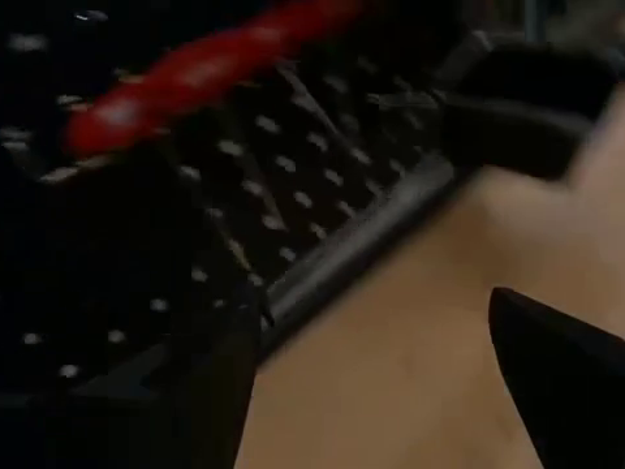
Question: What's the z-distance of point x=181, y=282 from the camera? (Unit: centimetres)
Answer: ~29.9 centimetres

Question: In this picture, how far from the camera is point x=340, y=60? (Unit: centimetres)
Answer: ~31.8 centimetres

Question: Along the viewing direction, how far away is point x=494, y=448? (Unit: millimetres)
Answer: ~222 millimetres

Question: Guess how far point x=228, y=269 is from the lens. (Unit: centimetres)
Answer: ~31.7 centimetres

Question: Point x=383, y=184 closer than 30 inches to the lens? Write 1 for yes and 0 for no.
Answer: 1

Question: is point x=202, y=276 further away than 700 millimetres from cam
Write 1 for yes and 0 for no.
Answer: 0

